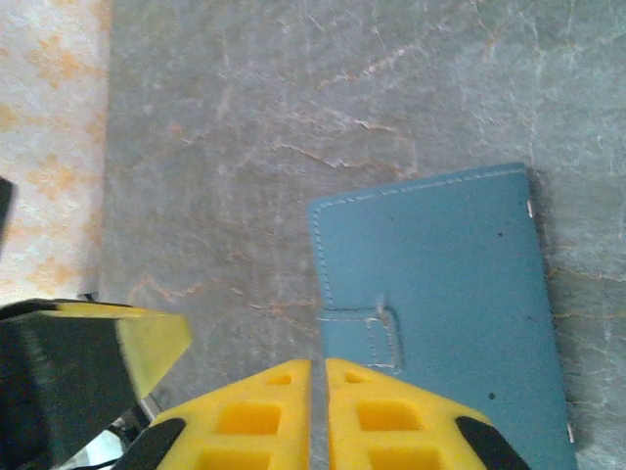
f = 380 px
From this vantage point, how far off is the surface at <146, 157> (millimetres)? Format: JSON
=> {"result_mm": 364}
Based on this photo, what's the distance between the surface at <514, 285> and the surface at <262, 215> (millimetres)? Format: JSON
=> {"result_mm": 160}
Depth estimate for the surface at <262, 215>, please. Give it in millimetres. Format: JSON
=> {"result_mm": 245}
Tell me how far into the scene the surface at <550, 151> sits, measured from the camera. Give it in millimetres. Format: JSON
=> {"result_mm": 131}
